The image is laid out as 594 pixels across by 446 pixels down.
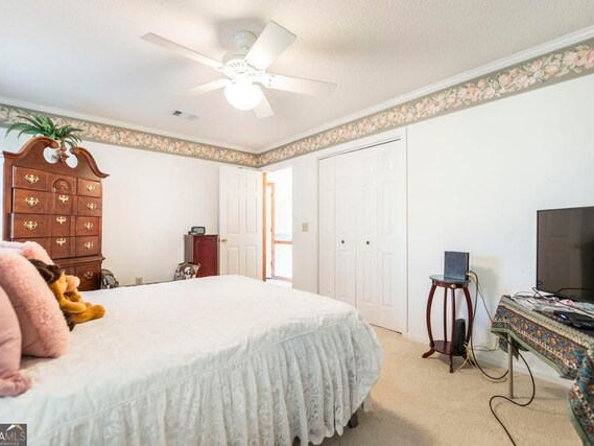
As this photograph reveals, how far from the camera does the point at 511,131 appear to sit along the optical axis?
231 cm

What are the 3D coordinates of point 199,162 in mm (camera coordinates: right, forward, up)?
(-1501, 4353, 934)

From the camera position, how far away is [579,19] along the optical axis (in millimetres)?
1863

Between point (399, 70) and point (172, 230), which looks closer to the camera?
point (399, 70)

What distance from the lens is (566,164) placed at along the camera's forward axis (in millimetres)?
2056

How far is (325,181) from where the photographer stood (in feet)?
12.9

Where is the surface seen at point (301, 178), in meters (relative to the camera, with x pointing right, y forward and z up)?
(0.06, 4.20, 0.67)

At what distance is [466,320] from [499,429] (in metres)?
1.06

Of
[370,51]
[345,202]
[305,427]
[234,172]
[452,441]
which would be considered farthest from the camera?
[234,172]

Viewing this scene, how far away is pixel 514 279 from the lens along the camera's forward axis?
2.28m

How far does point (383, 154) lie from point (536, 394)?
244 cm

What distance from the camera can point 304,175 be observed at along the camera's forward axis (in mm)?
4154

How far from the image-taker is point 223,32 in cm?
194

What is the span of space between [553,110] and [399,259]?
1.74 meters

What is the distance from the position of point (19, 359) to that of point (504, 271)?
2.94 meters

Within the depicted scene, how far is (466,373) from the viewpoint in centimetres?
224

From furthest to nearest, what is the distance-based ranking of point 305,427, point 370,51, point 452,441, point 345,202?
point 345,202
point 370,51
point 452,441
point 305,427

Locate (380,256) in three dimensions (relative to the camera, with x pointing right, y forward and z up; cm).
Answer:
(96, 327, -39)

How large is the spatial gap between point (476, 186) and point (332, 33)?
5.70 feet

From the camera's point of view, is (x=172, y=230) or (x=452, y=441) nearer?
(x=452, y=441)

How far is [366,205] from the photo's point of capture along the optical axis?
3.40m

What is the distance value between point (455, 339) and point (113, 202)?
4036 mm
